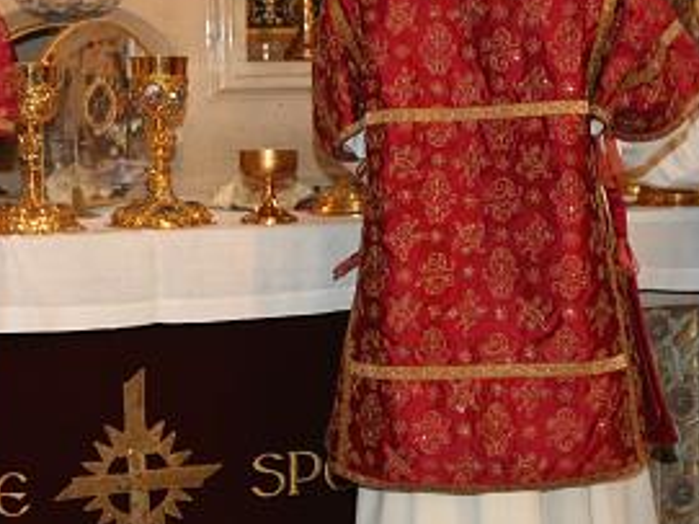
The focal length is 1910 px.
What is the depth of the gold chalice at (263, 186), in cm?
459.4
